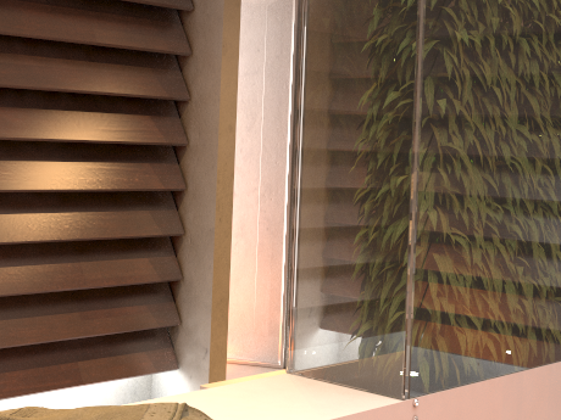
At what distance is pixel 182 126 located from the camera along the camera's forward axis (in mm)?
4569

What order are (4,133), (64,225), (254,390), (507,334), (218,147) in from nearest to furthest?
(254,390) → (507,334) → (4,133) → (64,225) → (218,147)

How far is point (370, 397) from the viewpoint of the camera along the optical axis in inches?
96.3

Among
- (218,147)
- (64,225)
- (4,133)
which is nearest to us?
(4,133)

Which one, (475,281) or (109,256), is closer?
(475,281)

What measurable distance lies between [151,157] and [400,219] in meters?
2.23

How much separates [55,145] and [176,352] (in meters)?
1.06

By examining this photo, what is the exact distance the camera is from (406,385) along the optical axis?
2.42 metres

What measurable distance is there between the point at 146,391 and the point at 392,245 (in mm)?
2520

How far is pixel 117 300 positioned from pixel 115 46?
3.35 ft

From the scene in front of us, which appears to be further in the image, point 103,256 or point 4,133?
point 103,256

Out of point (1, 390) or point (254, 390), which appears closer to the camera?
point (254, 390)

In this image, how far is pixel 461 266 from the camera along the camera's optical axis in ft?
8.39

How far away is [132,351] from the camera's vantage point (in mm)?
4461

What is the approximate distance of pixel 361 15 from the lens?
2473 millimetres

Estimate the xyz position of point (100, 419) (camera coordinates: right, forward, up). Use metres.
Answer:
(-0.33, 2.03, -0.39)

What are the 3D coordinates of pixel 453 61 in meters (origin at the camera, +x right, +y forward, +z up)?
(0.40, 2.47, 0.34)

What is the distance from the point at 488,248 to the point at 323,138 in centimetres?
49

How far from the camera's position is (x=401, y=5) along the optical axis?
2397 mm

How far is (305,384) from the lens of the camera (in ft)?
8.37

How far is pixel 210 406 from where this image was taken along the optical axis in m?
2.31

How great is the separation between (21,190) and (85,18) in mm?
729

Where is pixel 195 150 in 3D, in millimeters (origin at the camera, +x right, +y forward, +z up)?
(-355, 4514, 251)
